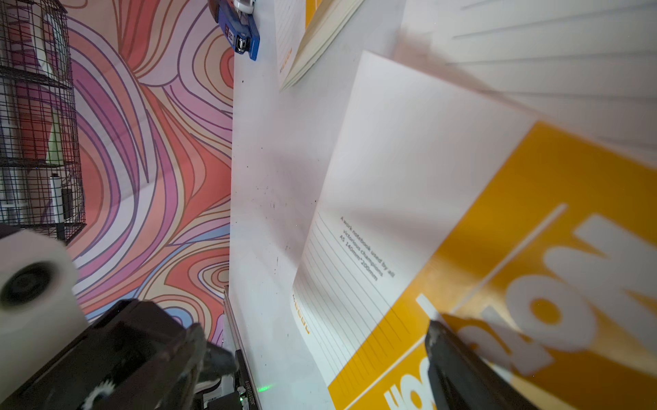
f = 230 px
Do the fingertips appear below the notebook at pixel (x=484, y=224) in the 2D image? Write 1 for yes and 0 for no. 1.
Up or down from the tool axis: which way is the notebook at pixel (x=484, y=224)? In the tool frame, the vertical direction toward the notebook at pixel (x=484, y=224) is up.
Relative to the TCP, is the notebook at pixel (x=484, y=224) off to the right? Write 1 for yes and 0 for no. 1
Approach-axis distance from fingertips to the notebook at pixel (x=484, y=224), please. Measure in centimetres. The forward offset of the notebook at pixel (x=484, y=224) from the gripper's fingertips along the gripper's pointing direction is 1.0 centimetres.
